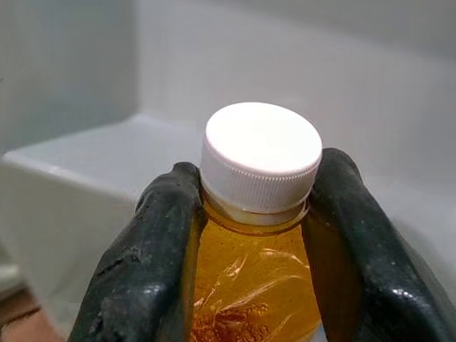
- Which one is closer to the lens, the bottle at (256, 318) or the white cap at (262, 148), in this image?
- Going with the white cap.
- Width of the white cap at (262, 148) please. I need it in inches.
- 1.0 inches
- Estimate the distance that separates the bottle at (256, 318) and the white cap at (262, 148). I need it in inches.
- approx 2.2 inches
